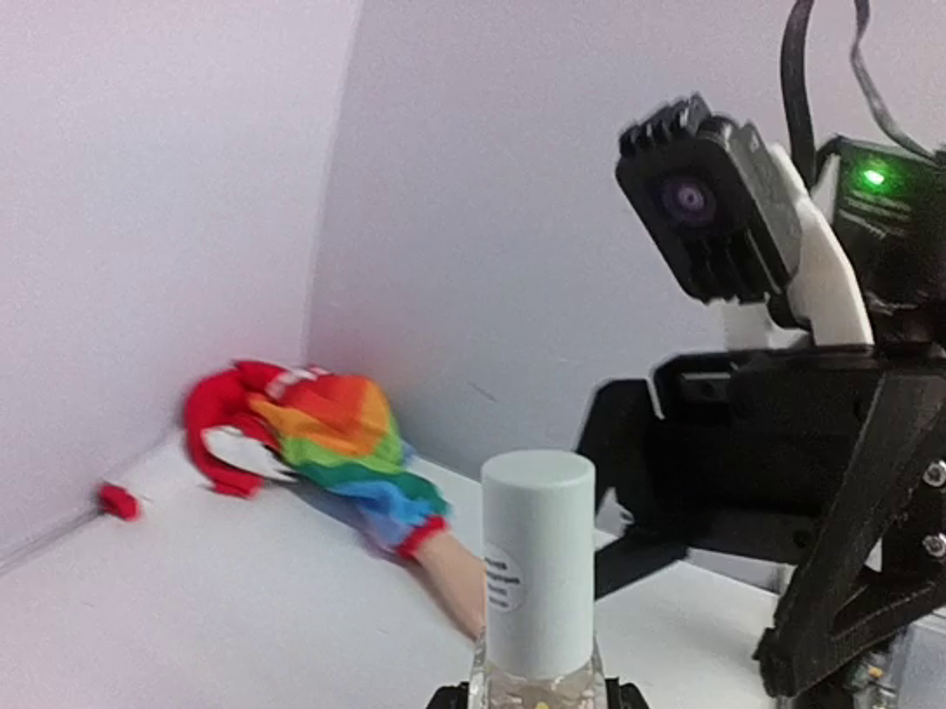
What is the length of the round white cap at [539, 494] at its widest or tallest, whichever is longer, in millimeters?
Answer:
32 mm
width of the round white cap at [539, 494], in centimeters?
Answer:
1.4 cm
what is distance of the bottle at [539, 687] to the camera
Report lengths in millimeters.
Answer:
76 mm
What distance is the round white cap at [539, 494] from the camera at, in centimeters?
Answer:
7.4 cm
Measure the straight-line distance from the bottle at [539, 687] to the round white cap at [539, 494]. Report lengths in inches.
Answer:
1.1 in
